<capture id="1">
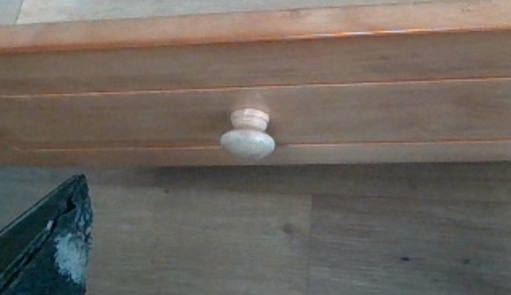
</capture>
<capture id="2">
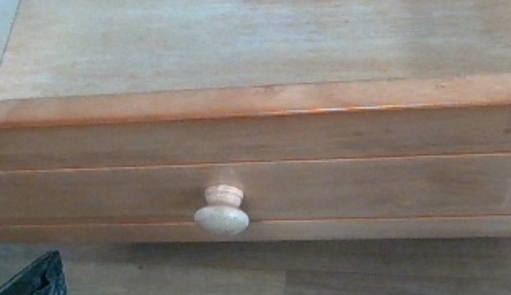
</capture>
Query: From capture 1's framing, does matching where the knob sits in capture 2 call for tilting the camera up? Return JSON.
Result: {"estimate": "yes"}
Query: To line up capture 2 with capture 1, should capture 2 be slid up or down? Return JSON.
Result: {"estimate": "up"}
